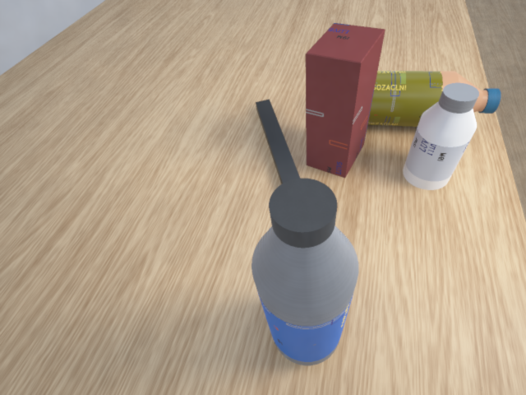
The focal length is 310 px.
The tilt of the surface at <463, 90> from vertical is 90 deg.
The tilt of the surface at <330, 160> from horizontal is 90 deg.
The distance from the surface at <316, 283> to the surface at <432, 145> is 0.237 m.
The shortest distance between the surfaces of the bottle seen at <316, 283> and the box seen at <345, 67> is 0.155 m.
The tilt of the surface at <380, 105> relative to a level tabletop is 71 deg.
